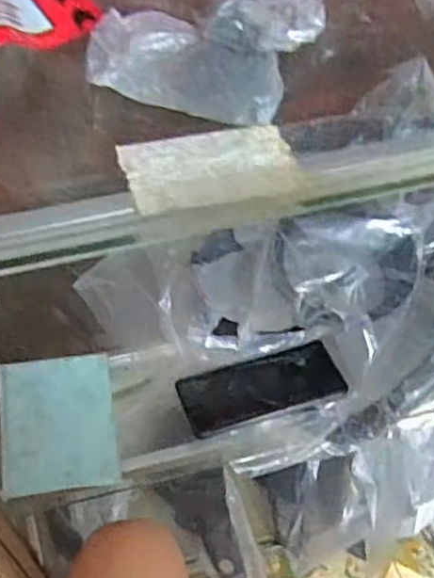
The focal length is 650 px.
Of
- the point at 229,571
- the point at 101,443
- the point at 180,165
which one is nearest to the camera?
the point at 180,165

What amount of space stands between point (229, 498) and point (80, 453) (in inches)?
14.03

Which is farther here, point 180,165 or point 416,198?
point 416,198

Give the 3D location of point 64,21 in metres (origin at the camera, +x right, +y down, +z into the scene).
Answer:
(-0.090, -0.151, 0.413)

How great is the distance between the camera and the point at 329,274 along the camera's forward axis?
2.410ft

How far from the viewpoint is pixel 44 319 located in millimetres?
1105

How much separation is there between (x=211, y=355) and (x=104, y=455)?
0.159m

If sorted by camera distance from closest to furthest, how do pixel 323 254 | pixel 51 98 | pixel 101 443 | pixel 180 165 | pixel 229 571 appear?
pixel 180 165 < pixel 51 98 < pixel 101 443 < pixel 323 254 < pixel 229 571

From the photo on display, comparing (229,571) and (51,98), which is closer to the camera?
(51,98)

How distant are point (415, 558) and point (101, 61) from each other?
0.951 metres

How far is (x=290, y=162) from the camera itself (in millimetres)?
370

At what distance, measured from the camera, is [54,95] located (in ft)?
1.405

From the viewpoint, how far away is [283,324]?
704 mm

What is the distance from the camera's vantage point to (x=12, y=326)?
106.2 centimetres

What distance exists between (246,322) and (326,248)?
0.471 feet

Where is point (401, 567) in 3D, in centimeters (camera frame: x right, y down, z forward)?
(30.1, 45.0, 102.3)

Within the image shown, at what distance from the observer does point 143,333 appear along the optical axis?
0.746 meters

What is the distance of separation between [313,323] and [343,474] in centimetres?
38.9

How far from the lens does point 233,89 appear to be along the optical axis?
0.373 meters

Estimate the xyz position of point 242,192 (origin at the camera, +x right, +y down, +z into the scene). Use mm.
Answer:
(12, -48, 360)

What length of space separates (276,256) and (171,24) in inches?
13.42

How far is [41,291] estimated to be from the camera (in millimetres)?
1089

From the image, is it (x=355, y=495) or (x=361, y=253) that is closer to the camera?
(x=361, y=253)
